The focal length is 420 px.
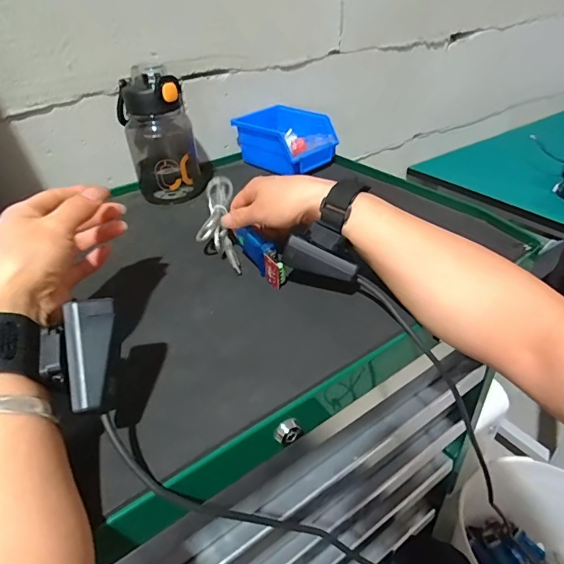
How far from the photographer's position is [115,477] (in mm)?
259

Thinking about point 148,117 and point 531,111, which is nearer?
point 148,117

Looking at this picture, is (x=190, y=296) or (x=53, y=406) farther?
(x=190, y=296)

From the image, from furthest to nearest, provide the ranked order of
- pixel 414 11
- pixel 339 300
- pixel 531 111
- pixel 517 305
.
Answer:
1. pixel 531 111
2. pixel 414 11
3. pixel 339 300
4. pixel 517 305

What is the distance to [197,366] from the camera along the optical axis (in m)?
0.327

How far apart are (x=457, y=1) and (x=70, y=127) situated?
93.6 centimetres

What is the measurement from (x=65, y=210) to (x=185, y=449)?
18.6 cm

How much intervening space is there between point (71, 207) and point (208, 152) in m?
0.426

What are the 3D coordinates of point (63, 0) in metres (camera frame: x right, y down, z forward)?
(-0.264, -0.341, 0.503)

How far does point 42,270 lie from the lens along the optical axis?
263 mm

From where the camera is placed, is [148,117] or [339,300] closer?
[339,300]

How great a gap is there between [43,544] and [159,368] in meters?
0.152

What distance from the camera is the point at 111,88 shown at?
0.569 m

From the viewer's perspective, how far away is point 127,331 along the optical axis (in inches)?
14.97

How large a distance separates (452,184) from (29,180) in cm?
78.8

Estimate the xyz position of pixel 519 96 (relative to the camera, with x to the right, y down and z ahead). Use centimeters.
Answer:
(75.8, -59.2, 132.9)

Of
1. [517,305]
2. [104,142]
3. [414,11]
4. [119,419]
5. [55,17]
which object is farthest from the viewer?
[414,11]

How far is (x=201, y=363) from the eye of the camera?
12.98 inches

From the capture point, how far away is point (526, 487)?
0.859 m

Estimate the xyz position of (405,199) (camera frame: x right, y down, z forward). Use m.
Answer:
(0.170, -0.114, 0.572)

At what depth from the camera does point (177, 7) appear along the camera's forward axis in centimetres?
57.7

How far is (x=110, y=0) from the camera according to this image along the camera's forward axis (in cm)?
53.2

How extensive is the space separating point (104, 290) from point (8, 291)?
0.637 ft
